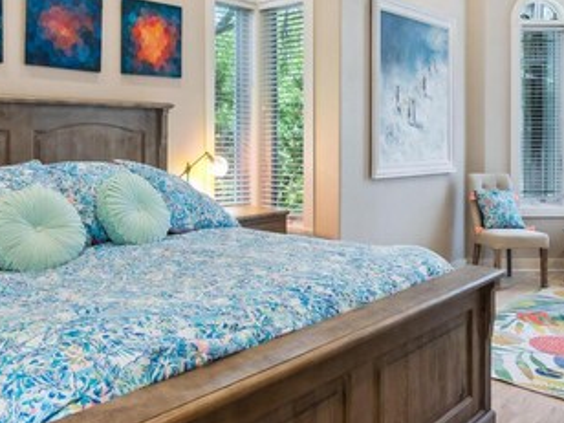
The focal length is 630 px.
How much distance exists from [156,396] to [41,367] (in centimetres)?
25

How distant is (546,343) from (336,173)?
1622 mm

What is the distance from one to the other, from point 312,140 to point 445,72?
5.40 feet

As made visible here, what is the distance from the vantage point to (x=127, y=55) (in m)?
3.74

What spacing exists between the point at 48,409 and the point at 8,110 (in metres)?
2.26

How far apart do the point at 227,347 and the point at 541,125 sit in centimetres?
521

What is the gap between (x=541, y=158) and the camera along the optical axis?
6.06 m

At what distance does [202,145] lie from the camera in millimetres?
4291

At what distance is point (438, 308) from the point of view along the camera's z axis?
2.31 meters

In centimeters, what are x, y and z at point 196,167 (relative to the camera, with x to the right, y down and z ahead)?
(-58, -30, 424)

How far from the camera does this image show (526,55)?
19.4ft

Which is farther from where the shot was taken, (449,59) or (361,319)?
(449,59)

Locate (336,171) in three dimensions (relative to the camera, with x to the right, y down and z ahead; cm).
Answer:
(35, -28, 429)

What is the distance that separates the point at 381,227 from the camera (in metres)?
4.75

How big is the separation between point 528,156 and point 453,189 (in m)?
0.95

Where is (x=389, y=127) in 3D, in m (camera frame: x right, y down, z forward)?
(0.78, -0.63, 4.70)

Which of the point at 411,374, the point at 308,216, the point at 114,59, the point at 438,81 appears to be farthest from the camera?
the point at 438,81

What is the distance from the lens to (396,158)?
480cm

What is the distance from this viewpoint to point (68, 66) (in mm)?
3448

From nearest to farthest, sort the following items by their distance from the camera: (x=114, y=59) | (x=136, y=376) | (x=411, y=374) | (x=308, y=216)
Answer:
(x=136, y=376), (x=411, y=374), (x=114, y=59), (x=308, y=216)

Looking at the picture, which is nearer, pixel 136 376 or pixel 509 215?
pixel 136 376

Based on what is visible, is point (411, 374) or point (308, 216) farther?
point (308, 216)

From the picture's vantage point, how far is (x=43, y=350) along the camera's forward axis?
138 centimetres
